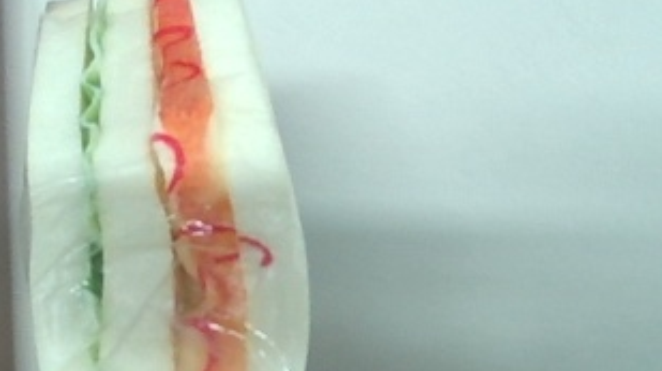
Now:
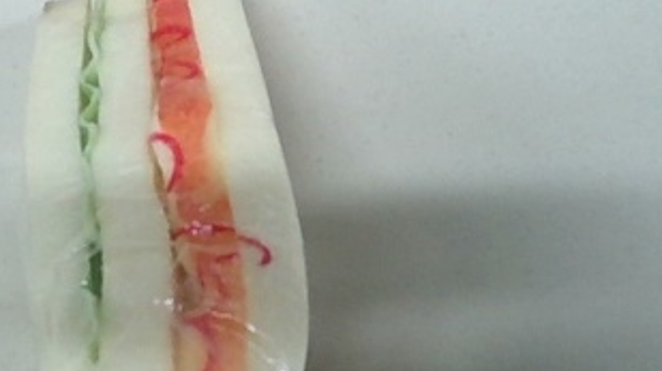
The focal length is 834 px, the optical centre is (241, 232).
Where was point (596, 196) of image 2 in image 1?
out of view
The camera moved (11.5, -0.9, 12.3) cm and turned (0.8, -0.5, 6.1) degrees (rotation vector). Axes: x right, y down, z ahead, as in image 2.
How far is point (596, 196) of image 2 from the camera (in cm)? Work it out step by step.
Same point in image 1: out of view, so can't triangulate
Depth ≈ 24.0 cm
